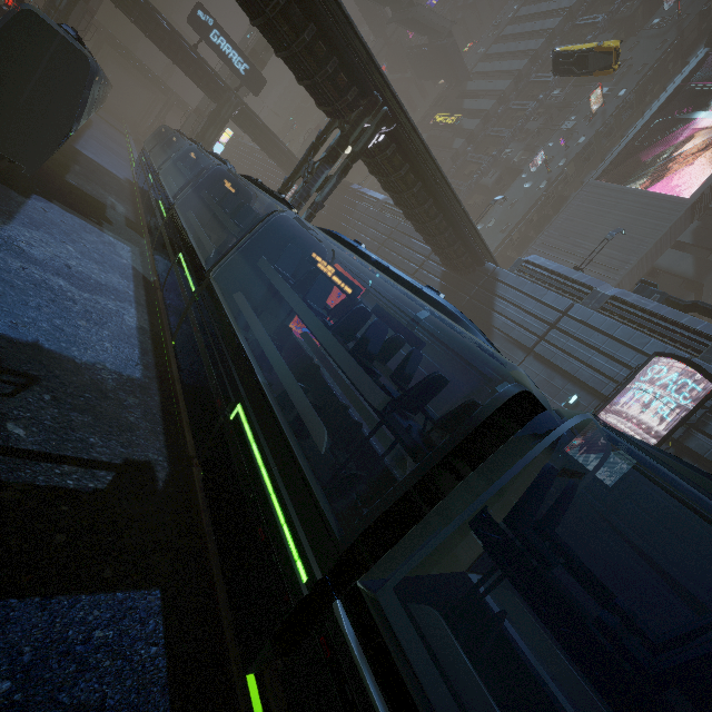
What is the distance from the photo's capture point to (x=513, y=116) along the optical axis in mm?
47562

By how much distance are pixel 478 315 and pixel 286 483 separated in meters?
22.0

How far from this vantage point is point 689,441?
15.4 m

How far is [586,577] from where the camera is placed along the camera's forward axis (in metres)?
4.45

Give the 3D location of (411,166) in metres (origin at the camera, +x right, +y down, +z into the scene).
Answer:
(2.95, -10.15, 19.05)

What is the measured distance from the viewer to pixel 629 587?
14969mm

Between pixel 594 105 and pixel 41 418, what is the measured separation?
181ft

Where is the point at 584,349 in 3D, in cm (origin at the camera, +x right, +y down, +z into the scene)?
(1242, -33, 1934)

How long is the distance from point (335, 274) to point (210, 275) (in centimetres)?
505

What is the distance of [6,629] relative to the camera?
411cm

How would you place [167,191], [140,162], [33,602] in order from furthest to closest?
1. [140,162]
2. [167,191]
3. [33,602]

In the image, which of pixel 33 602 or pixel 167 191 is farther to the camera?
pixel 167 191

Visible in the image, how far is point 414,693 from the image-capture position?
292 centimetres

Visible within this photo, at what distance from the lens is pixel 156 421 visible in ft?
28.5

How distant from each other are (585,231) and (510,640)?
38048mm

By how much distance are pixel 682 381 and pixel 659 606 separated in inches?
375

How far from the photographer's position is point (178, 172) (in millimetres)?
21547

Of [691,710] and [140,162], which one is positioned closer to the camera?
[691,710]

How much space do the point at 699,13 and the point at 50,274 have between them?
6169 centimetres

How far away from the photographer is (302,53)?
47.4 feet

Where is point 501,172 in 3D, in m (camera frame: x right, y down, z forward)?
(18.44, -23.25, 45.22)

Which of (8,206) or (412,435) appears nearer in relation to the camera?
(412,435)

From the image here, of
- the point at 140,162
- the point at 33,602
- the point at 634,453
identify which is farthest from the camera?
the point at 140,162
